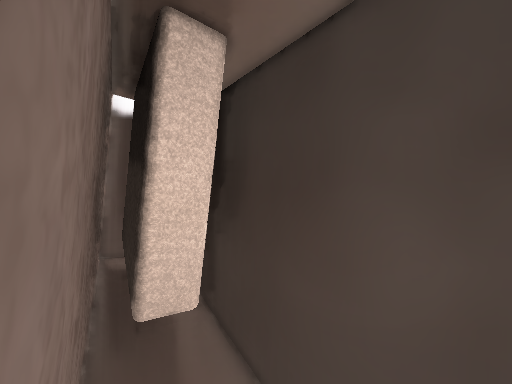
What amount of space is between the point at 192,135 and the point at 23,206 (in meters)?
0.403

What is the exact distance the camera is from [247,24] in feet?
1.411

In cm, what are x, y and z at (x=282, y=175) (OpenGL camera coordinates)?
(5.7, 3.6, -46.4)

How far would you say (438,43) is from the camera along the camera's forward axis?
252mm

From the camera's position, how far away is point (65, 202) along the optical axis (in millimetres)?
145

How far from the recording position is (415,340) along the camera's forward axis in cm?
24.9

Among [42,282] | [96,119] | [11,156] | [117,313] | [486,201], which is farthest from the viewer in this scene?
[117,313]

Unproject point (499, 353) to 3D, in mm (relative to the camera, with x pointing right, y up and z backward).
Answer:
(224, -148, -197)

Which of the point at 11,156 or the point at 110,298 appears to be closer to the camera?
the point at 11,156

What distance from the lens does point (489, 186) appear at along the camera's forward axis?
210 millimetres

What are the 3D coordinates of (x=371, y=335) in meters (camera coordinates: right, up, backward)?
(0.156, -0.194, -0.290)

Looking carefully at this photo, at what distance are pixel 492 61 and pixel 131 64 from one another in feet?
2.625

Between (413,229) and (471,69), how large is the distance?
0.596 feet

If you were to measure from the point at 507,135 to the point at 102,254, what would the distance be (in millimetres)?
1310

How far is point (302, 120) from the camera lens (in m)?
0.426

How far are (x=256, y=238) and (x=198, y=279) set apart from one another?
16.4cm

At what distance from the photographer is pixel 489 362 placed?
0.201 metres

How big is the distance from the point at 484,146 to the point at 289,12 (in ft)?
1.213

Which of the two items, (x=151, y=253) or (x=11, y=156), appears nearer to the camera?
(x=11, y=156)

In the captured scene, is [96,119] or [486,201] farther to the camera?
[96,119]

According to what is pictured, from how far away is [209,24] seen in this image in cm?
44.3

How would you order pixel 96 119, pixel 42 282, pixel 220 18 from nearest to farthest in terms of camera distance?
pixel 42 282
pixel 96 119
pixel 220 18

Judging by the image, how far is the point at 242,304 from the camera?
0.559m
